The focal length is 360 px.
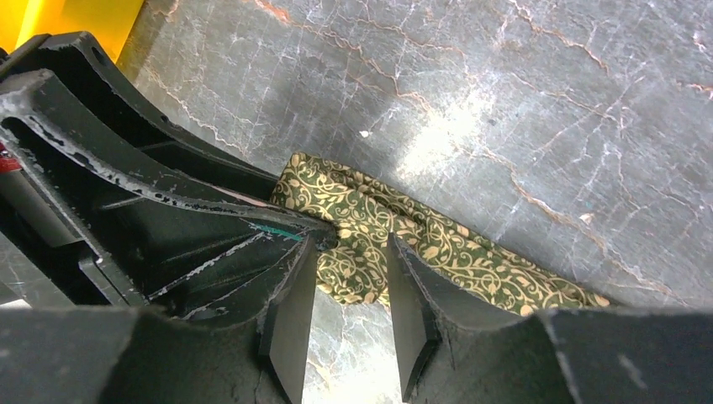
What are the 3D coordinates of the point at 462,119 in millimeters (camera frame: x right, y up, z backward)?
(49, 38, -164)

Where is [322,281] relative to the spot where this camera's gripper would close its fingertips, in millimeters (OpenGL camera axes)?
(-15, -22, -33)

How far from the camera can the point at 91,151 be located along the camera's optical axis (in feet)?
0.32

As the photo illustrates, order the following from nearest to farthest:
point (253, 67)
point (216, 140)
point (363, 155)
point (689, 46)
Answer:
point (689, 46) → point (363, 155) → point (253, 67) → point (216, 140)

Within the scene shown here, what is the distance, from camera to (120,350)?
0.104ft

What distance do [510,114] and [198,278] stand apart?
146 millimetres

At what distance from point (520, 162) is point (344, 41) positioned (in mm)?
107

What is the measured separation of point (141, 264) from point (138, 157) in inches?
1.63

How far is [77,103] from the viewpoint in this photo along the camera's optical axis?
10.2 centimetres

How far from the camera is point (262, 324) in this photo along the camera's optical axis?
6.6cm

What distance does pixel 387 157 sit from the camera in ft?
0.60

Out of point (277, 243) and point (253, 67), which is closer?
point (277, 243)

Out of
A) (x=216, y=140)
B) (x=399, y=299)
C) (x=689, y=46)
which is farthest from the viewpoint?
(x=216, y=140)

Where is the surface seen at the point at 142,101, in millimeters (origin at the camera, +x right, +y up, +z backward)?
(-84, 40, -142)

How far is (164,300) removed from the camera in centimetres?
13.7

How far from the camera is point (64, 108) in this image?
0.10 m

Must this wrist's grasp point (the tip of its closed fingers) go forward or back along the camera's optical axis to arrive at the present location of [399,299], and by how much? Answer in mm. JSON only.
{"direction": "back", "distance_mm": 45}

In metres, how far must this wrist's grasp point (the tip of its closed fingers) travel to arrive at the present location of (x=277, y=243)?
0.03

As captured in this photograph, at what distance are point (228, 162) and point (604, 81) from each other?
0.15 m

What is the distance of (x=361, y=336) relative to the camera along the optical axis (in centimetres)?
20.1

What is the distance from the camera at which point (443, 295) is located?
3.40 inches

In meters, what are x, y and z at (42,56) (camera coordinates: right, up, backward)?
(-0.102, 0.048, -0.118)

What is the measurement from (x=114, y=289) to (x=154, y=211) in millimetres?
28

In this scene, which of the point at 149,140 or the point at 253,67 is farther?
the point at 253,67

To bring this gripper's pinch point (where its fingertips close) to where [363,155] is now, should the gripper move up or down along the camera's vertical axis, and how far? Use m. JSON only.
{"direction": "up", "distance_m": 0.042}

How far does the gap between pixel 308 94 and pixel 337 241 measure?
8.5cm

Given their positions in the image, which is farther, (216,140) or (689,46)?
(216,140)
